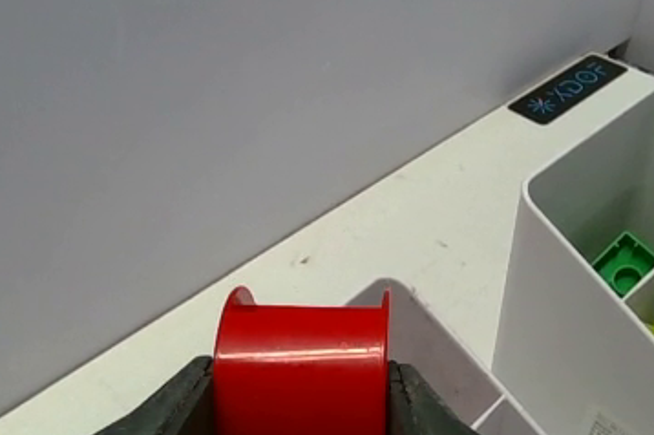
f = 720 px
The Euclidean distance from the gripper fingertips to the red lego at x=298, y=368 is 22 millimetres.
